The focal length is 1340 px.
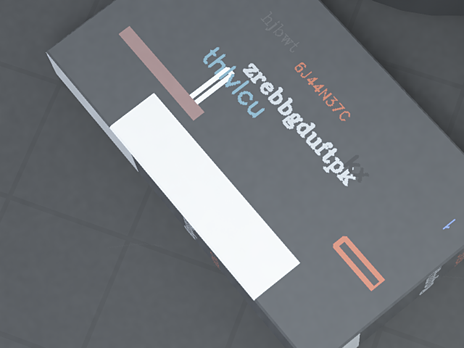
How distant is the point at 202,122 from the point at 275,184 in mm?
36

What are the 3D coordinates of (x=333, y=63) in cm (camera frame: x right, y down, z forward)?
(3.7, -4.1, 49.0)

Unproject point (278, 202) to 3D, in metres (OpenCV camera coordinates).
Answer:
(0.017, 0.010, 0.474)

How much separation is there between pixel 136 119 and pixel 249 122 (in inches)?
1.62

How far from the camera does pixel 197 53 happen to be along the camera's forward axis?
1.623 ft

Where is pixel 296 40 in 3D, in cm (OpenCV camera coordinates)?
(2.4, -4.9, 49.4)

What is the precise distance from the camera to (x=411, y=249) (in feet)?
1.525

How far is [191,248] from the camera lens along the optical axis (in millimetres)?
494

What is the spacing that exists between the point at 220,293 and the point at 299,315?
0.039 m

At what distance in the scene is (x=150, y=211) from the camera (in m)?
0.500

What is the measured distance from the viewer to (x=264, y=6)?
1.637ft

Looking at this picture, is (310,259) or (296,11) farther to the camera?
(296,11)

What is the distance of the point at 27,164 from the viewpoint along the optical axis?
50.9 centimetres

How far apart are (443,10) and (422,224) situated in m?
0.091

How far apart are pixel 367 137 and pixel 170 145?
0.071 meters

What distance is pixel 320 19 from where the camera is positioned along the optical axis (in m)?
0.496

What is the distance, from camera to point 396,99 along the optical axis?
0.483 metres

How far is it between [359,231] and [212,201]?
0.053 metres

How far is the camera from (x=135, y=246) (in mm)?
496
